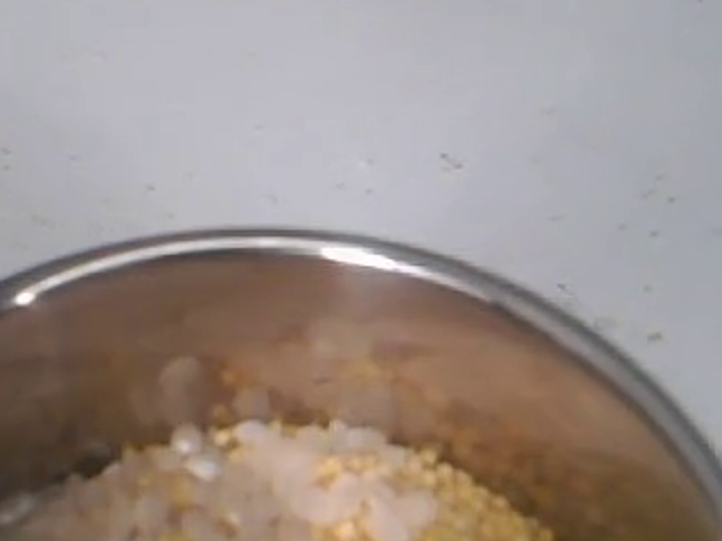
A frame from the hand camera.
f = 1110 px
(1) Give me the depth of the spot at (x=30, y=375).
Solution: About 9.8 cm
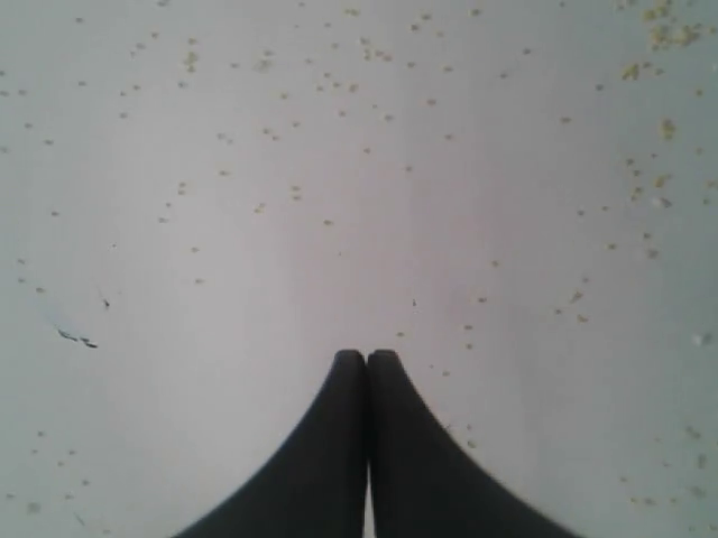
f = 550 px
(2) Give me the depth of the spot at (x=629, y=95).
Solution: About 17.3 cm
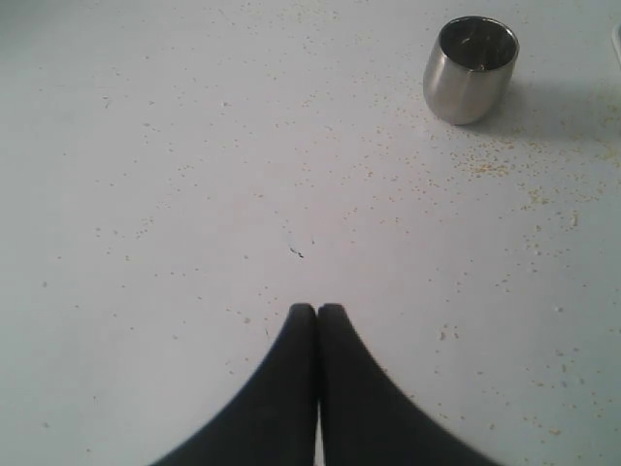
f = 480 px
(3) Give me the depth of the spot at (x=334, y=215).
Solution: About 41.7 cm
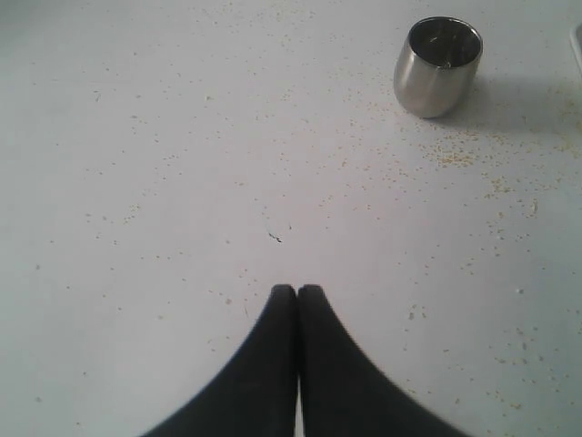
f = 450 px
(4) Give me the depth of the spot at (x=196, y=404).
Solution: About 6.7 cm
